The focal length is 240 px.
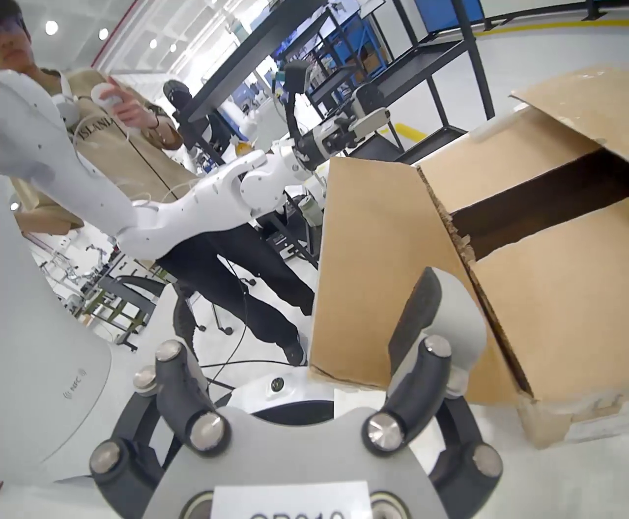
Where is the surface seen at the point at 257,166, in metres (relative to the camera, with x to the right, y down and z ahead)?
(-0.085, -0.166, 0.423)

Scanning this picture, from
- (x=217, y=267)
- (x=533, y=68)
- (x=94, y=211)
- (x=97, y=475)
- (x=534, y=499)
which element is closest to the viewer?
(x=97, y=475)

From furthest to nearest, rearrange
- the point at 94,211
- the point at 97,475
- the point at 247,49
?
the point at 247,49 → the point at 94,211 → the point at 97,475

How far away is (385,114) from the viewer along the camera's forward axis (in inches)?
12.17

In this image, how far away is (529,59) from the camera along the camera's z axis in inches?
60.96

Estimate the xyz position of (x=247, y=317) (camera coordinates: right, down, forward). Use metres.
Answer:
(-0.235, 0.243, 0.985)

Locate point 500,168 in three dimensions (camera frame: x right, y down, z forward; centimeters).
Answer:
(22.2, -10.3, 25.2)

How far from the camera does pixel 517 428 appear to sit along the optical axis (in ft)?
0.723

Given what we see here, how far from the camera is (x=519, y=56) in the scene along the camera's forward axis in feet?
5.397

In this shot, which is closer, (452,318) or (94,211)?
(452,318)

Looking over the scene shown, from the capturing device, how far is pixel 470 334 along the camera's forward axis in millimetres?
74

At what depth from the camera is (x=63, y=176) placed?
39.6 cm

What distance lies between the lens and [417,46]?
2.520 ft

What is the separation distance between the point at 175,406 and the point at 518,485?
0.317m

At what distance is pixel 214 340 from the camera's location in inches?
70.27

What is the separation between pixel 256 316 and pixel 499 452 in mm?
876

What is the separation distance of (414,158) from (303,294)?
78.7 cm

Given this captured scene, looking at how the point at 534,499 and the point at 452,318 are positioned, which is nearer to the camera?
the point at 452,318

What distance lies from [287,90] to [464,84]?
239.2 centimetres

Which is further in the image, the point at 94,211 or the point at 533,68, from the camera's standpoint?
the point at 533,68

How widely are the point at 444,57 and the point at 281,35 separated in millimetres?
477

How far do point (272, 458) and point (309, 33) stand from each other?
170.8 cm

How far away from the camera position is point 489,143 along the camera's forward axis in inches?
11.09
